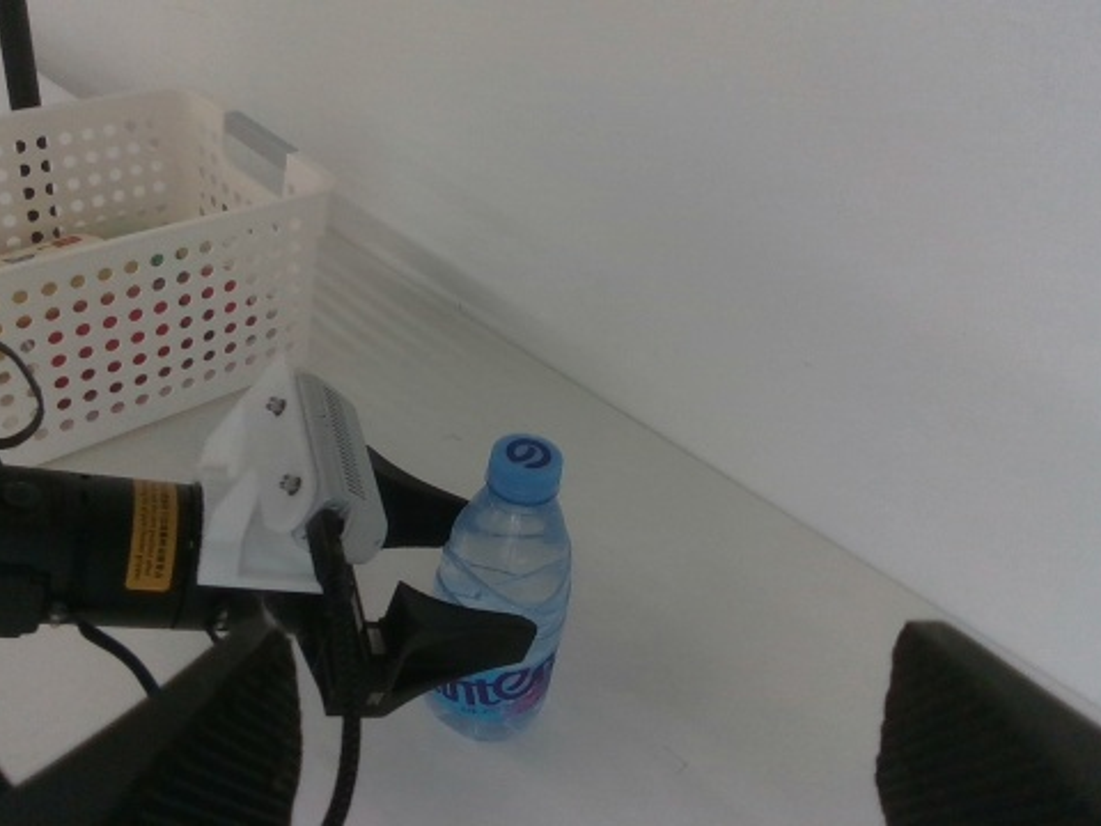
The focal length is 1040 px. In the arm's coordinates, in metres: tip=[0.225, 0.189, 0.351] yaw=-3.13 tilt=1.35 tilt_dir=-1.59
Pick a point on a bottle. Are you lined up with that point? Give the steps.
Bottle: pixel (505, 554)
Where the gripper would land if lowered vertically: below the picture
Offset right in the picture ≈ 0.006 m
Offset up in the picture ≈ 0.251 m
Picture right, in the arm's axes = (cos(yaw), sin(yaw)) = (cos(-3.13), sin(-3.13)) = (-1.000, -0.012)
Picture up, in the arm's axes = (-sin(yaw), cos(yaw)) = (0.012, -1.000)
Move = offset right × picture right + offset up × picture up = 0.006 × (-1.000, -0.012) + 0.251 × (0.012, -1.000) = (-0.003, -0.251) m
New position = tip + move = (0.225, 0.189) + (-0.003, -0.251) = (0.222, -0.062) m
Length of the move = √((-0.003)² + (-0.251)²) = 0.251 m
Lined up (within 0.02 m)? 0.251 ≥ 0.02, so no
